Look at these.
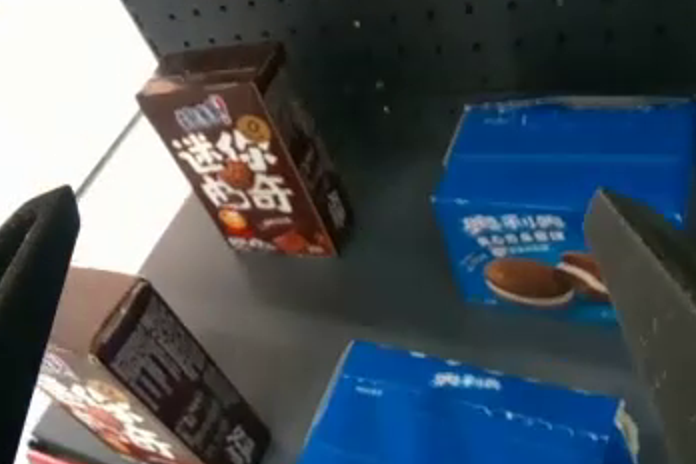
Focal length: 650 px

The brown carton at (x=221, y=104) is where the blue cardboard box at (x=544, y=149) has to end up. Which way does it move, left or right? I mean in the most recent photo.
left

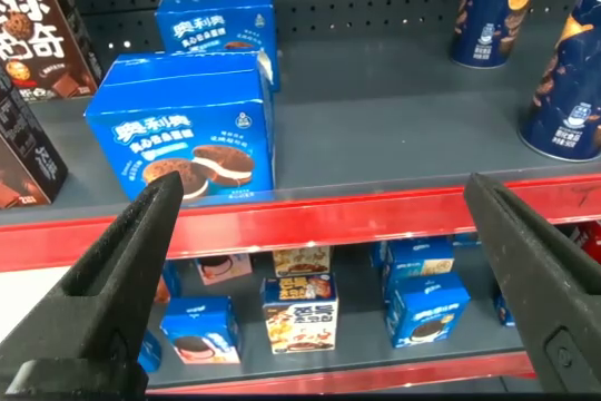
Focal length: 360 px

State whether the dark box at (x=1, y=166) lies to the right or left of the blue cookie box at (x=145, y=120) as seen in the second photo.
left

